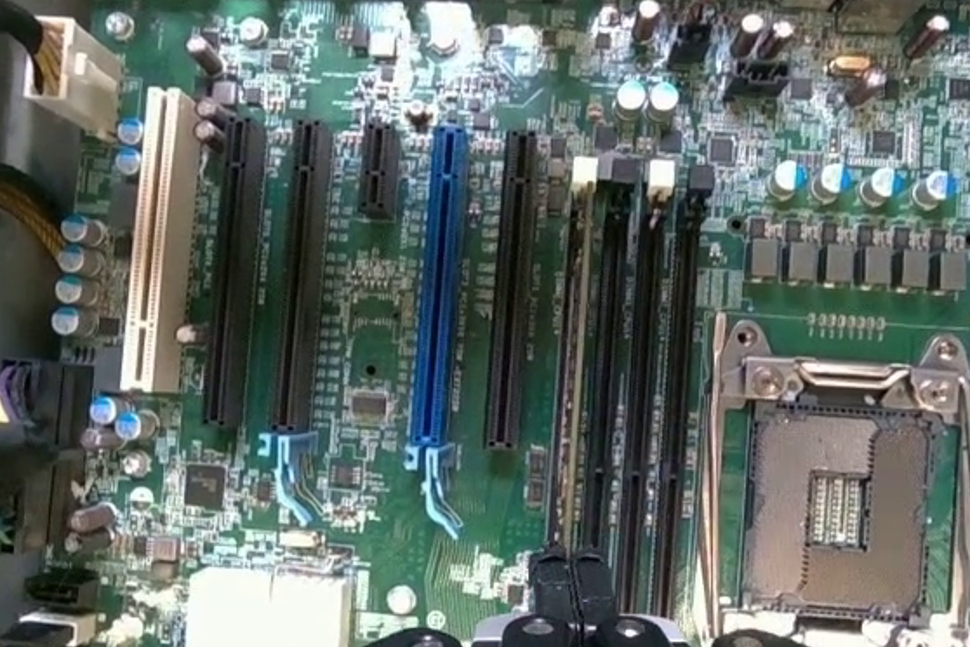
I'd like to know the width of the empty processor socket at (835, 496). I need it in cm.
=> 4.7 centimetres
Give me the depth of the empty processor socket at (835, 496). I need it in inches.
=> 7.5 inches
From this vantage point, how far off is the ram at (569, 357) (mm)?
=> 195 millimetres
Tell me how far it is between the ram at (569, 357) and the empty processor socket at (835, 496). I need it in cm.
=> 8.4 centimetres
